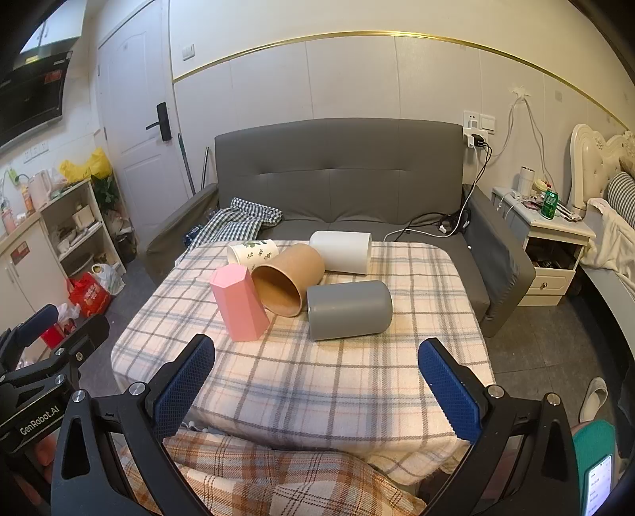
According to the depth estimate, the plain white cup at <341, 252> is 0.39 metres from the camera.
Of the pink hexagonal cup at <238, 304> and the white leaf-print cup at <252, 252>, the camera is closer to the pink hexagonal cup.
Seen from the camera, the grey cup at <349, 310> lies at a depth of 0.28 metres.
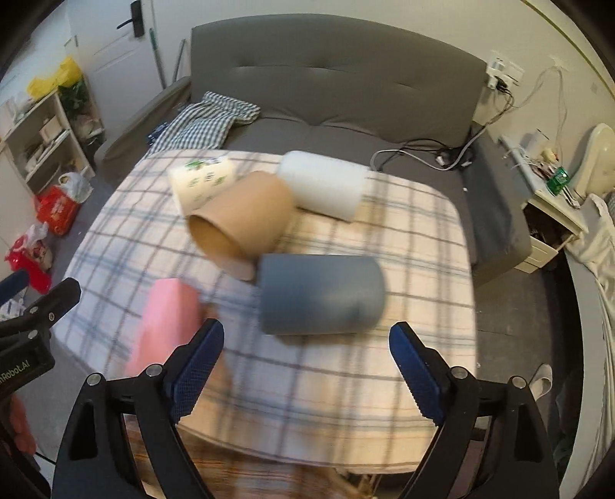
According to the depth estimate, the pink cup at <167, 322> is 0.17 metres from the camera.
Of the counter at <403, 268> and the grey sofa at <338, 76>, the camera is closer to the counter.
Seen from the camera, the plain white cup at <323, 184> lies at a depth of 0.25 metres.
